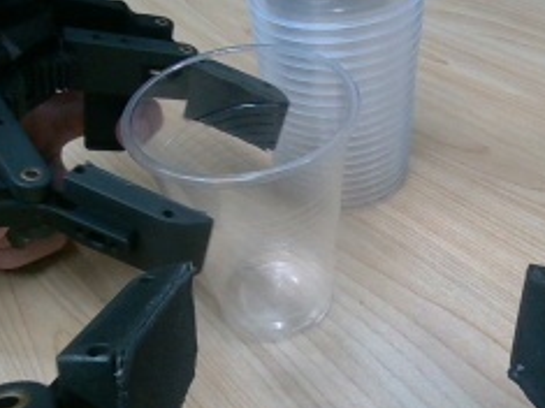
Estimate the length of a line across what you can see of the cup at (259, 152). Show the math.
Actual span ~ 9.9 cm
Opposite edges: (206, 53), (333, 288)
Span in the image = sqrt((333 - 206)**2 + (288 - 53)**2) = 267 px
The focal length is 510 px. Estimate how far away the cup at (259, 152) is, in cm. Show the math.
Depth = focal length * actual span / span in the image = 510 * 9.9 / 267 = 18.9 cm
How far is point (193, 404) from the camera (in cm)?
18.9
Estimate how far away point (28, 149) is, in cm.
13.8
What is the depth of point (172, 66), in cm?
18.9
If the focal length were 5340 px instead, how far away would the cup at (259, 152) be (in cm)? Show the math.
Depth = focal length * actual span / span in the image = 5340 * 9.9 / 267 = 198.0 cm
